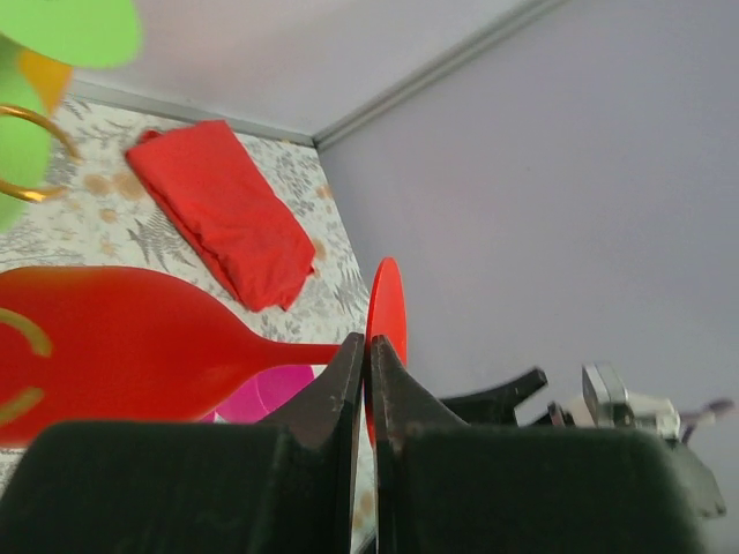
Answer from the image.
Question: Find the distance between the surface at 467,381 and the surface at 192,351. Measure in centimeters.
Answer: 84.2

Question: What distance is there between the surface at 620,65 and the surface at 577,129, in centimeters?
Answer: 11.6

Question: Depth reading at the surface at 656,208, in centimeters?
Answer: 73.9

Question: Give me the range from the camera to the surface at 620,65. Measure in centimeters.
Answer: 73.9

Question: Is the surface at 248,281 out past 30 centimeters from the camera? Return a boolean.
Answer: true

